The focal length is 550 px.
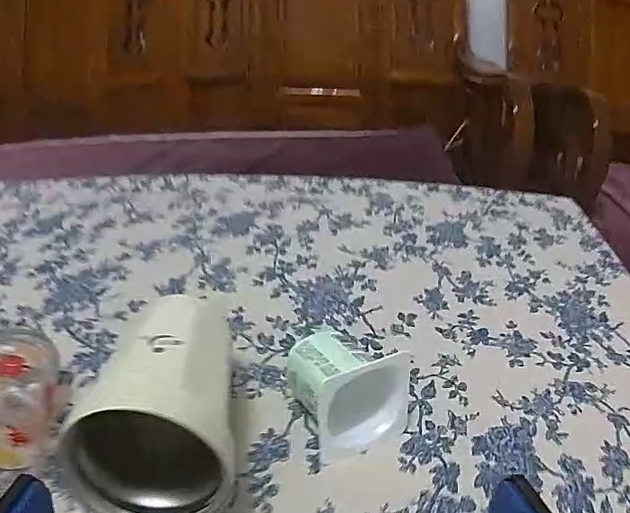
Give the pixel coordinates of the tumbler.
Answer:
[156,420]

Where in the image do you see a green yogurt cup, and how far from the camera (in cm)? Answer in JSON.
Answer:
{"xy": [349, 390], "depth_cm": 30.7}

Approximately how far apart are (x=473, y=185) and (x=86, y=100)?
3.311 feet

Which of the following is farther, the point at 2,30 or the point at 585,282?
the point at 2,30

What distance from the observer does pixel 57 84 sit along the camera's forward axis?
1348mm

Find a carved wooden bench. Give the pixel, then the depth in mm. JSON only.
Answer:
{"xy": [275, 39], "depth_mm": 1281}

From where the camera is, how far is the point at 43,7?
1.295 metres

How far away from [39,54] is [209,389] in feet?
4.674

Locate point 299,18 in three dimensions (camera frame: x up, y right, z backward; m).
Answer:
(0.583, -0.029, -1.263)

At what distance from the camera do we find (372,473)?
1.007 ft

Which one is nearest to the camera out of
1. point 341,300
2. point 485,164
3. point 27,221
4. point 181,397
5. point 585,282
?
point 181,397

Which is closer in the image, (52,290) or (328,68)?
(52,290)

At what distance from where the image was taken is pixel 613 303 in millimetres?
480

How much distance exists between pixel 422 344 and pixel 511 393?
0.080 m

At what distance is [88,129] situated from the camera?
4.516ft

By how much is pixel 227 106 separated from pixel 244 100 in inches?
1.80

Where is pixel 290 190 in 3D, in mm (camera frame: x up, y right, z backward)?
(81, -30, -683)

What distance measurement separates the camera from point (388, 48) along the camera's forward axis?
1.263 meters

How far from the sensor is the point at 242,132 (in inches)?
51.80

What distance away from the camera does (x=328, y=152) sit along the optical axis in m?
1.162
